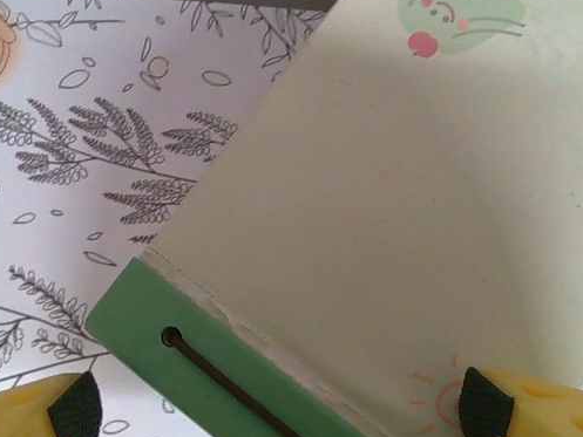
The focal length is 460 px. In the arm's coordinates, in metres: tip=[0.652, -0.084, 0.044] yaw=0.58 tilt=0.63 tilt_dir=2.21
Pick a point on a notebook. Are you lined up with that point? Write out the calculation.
Notebook: at (361, 214)
Spot straight below the gripper: (279, 392)
Error right in the picture ≈ 0.019 m
Error up in the picture ≈ 0.039 m
Picture right, in the arm's axes = (cos(yaw), sin(yaw)) = (cos(0.58), sin(0.58)) = (0.836, 0.548)
Picture up, in the arm's axes = (-sin(yaw), cos(yaw)) = (-0.548, 0.836)
Move = error right × picture right + error up × picture up = 0.019 × (0.836, 0.548) + 0.039 × (-0.548, 0.836) = (-0.005, 0.043) m
Target = tip + move = (0.652, -0.084) + (-0.005, 0.043) = (0.647, -0.041) m
Distance to move = √((-0.005)² + 0.043²) = 0.043 m
Lined up (within 0.02 m)? 0.043 ≥ 0.02, so no
